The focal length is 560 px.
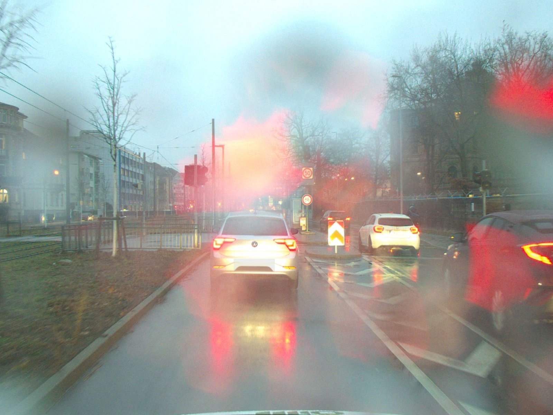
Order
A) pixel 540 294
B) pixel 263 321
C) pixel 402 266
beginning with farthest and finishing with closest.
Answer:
1. pixel 402 266
2. pixel 263 321
3. pixel 540 294

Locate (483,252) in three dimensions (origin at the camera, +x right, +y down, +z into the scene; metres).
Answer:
(2.84, 0.59, 7.69)

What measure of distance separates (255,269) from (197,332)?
4.82 feet

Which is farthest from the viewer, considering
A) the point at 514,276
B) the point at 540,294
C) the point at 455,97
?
the point at 455,97

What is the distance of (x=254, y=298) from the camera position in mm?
9817

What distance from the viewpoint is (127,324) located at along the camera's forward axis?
6.75 metres

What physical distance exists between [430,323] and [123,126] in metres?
11.8

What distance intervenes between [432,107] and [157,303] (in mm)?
40587

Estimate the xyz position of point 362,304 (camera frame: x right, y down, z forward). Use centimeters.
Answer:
(280, 299, 1814)

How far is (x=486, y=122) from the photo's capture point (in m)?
46.6

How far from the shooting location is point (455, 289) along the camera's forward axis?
932cm

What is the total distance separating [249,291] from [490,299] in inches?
181

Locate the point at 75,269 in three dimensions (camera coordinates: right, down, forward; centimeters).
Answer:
(-495, 147, 1374)

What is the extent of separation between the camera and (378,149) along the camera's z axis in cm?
1818

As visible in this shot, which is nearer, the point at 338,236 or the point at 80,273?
the point at 80,273

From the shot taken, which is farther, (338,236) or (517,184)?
(338,236)

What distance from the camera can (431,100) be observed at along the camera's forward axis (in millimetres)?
46665

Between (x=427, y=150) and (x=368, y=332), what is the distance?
5.84 m

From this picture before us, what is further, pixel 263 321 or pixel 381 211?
pixel 381 211

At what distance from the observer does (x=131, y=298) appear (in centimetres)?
877

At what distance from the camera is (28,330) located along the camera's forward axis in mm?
6667

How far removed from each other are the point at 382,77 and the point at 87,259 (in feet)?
35.3

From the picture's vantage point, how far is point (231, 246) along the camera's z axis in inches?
389
